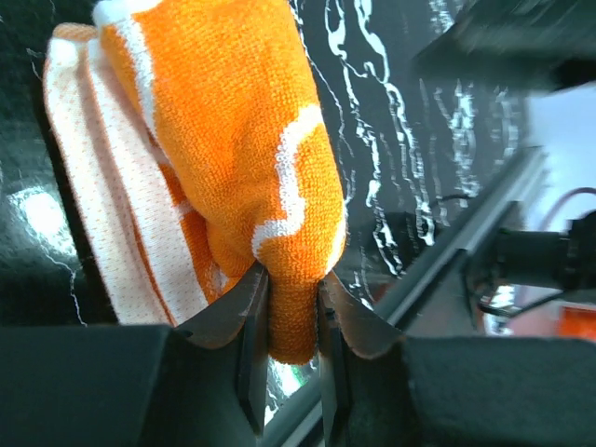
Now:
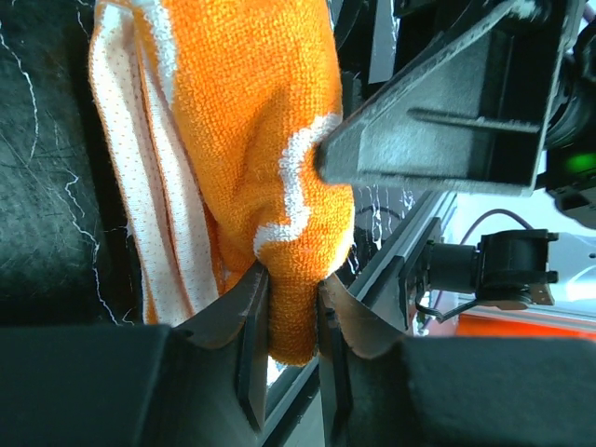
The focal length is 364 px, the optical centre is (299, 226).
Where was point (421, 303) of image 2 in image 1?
[494, 299]
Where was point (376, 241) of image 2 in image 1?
[424, 236]
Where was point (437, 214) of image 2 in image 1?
[516, 197]
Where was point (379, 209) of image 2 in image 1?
[427, 201]
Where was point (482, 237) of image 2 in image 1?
[568, 221]
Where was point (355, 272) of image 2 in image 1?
[396, 272]
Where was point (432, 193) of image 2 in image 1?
[509, 174]
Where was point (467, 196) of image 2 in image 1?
[562, 172]
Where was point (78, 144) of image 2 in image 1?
[46, 181]
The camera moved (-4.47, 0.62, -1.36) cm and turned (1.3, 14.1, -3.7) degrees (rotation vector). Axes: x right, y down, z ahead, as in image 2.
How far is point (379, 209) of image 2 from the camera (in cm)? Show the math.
In image 1: (427, 201)
Lens distortion: small
Corrected for the turn = (427, 201) rotated by (-1.3, -14.1, 3.7) degrees = (334, 215)
Shift in x = 334 - 379 = -45 px
Pixels from centre = 334 - 299 = 35 px
Depth = (focal length * move right - pixels from centre * move ahead) / shift = (364 * (-4.47) - 35 * (-1.36)) / (-45) = (-1627.08 - (-47.6)) / (-45) = -1579.48 / (-45) = 35.1 cm
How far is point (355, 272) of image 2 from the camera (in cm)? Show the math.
In image 1: (396, 272)
Lens distortion: small
Corrected for the turn = (396, 272) rotated by (-1.3, -14.1, 3.7) degrees = (301, 282)
Shift in x = 301 - 355 = -54 px
Pixels from centre = 301 - 299 = 2 px
Depth = (focal length * move right - pixels from centre * move ahead) / shift = (364 * (-4.47) - 2 * (-1.36)) / (-54) = (-1627.08 - (-2.72)) / (-54) = -1624.36 / (-54) = 30.1 cm
